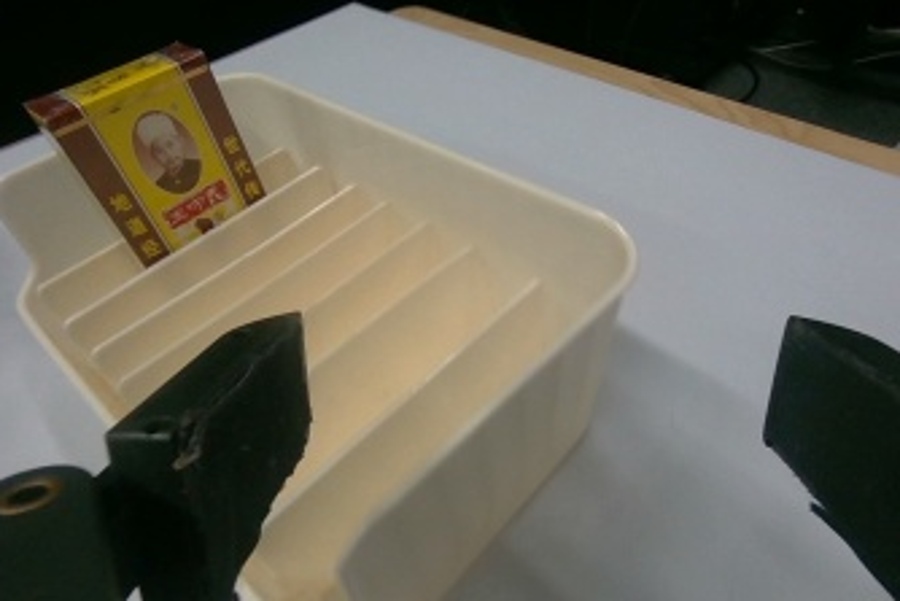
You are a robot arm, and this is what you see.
**What would you say the width of the seasoning box is? Round it.**
6 centimetres

